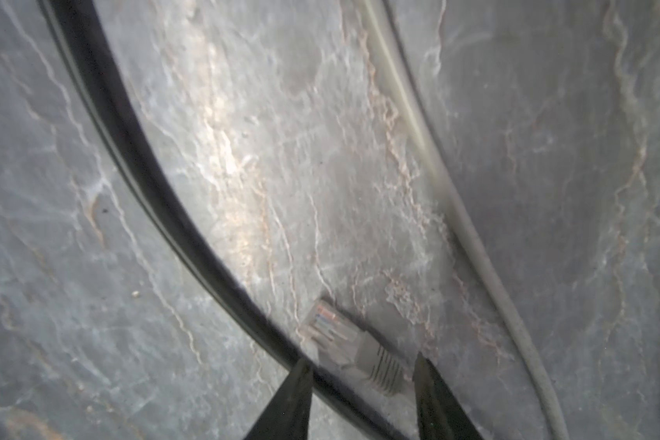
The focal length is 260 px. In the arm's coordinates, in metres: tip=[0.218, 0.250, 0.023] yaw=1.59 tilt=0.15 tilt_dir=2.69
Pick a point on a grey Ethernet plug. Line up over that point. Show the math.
Grey Ethernet plug: pixel (336, 335)
Spot straight below the gripper: (359, 368)
Offset right in the picture: about -0.009 m
Offset up in the picture: about 0.010 m
Picture right, in the arm's axes = (cos(yaw), sin(yaw)) = (cos(1.59), sin(1.59)) = (-0.019, 1.000)
Picture up, in the arm's axes = (-sin(yaw), cos(yaw)) = (-1.000, -0.019)
Move = offset right * picture right + offset up * picture up = -0.009 * (-0.019, 1.000) + 0.010 * (-1.000, -0.019) = (-0.010, -0.009) m
Target = tip + move = (0.218, 0.250) + (-0.010, -0.009) = (0.208, 0.241) m
Length of the move = sqrt((-0.010)^2 + (-0.009)^2) = 0.013 m
Already lined up (within 0.02 m)? 0.013 < 0.02, so yes
